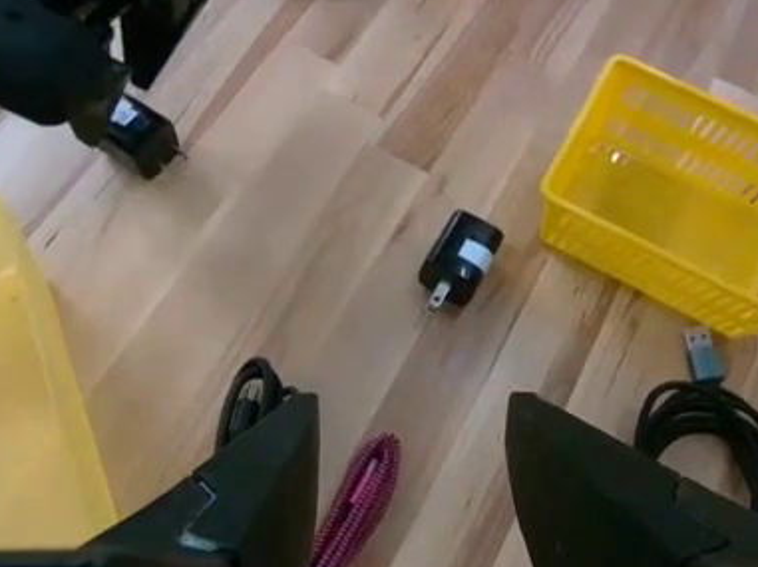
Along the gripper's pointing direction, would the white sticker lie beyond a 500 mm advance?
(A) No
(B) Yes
A
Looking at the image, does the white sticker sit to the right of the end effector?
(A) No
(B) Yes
B
